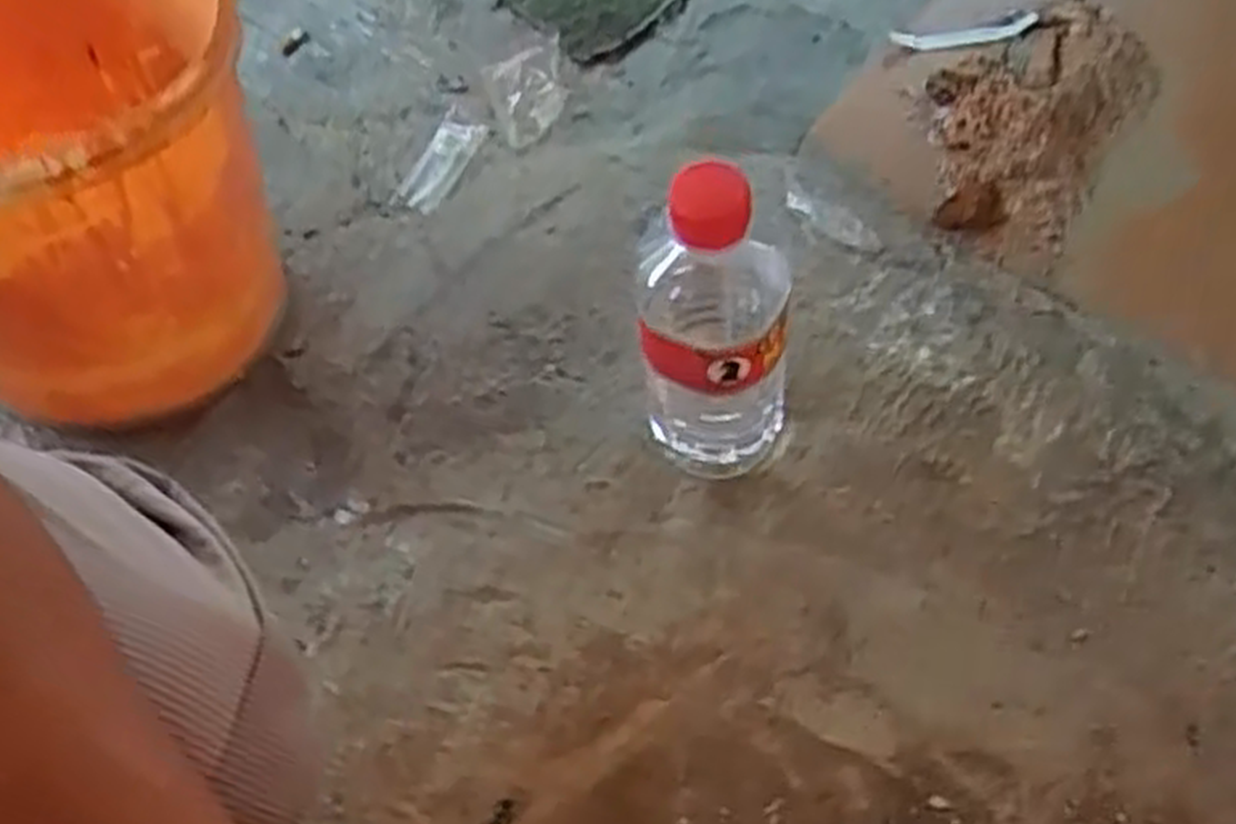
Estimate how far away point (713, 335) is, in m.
0.474
